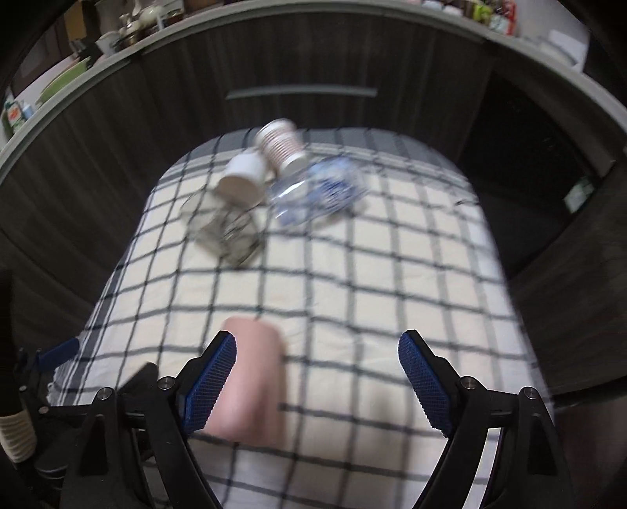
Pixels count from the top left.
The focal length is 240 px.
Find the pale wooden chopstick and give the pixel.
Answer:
There isn't a pale wooden chopstick in this view.
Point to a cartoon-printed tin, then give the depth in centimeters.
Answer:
I can't find the cartoon-printed tin in this picture.
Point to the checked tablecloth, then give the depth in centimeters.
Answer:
(392,274), 29 cm
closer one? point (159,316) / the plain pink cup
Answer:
The plain pink cup
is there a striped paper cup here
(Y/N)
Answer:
Y
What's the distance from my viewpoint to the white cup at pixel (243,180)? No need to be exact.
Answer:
30 cm
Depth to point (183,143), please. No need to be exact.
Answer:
98 cm
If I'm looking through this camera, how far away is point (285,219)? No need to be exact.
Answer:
29 cm
